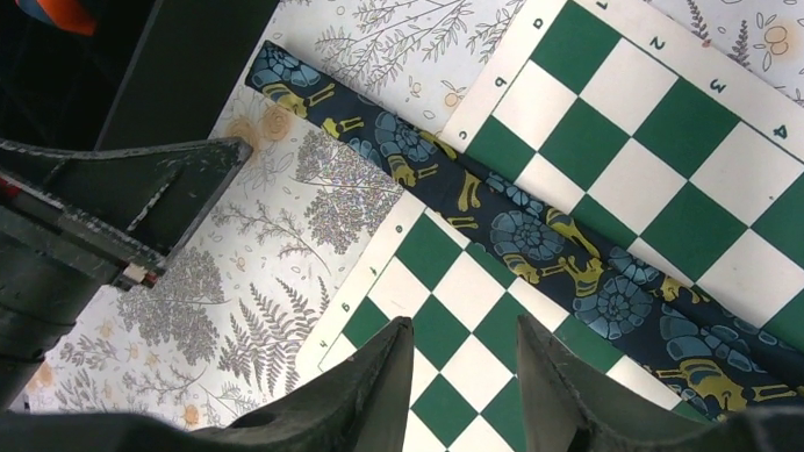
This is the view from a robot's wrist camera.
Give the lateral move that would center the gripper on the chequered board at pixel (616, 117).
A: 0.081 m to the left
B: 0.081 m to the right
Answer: B
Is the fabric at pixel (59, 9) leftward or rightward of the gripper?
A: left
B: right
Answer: A
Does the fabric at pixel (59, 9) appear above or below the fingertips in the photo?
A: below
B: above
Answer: B
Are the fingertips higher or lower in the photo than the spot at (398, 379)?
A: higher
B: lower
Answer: A
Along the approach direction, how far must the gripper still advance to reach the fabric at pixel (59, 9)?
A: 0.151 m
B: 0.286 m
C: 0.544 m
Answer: B
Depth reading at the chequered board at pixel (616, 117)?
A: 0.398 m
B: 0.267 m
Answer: B
